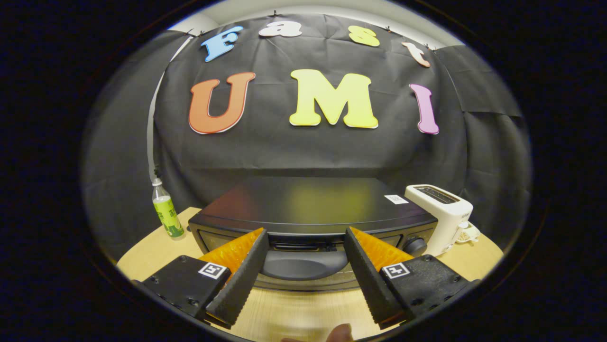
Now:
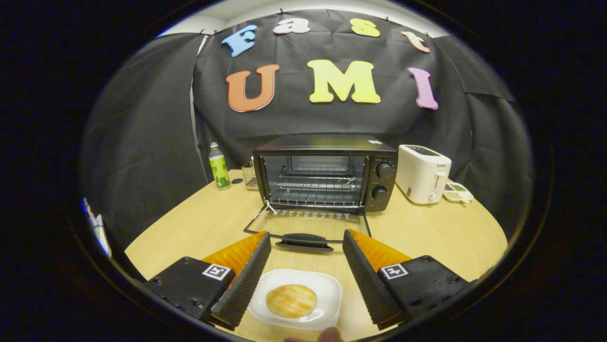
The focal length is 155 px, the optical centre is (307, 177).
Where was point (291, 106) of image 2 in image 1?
[264, 129]
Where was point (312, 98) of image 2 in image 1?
[293, 119]
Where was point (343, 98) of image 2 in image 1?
[333, 120]
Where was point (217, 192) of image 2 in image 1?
[170, 241]
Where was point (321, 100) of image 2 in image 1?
[305, 123]
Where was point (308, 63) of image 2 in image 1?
[292, 73]
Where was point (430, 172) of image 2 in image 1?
[453, 225]
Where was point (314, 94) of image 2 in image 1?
[296, 114]
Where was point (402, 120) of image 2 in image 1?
[401, 150]
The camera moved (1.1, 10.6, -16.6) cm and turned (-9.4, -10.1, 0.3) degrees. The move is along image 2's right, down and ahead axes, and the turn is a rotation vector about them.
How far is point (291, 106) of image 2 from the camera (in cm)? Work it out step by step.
Same point in image 1: (264, 129)
Lens distortion: too large to triangulate
Depth by eye ≈ 64.7 cm
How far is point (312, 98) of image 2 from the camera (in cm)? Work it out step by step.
Same point in image 1: (293, 119)
Lens distortion: too large to triangulate
Depth by eye ≈ 63.0 cm
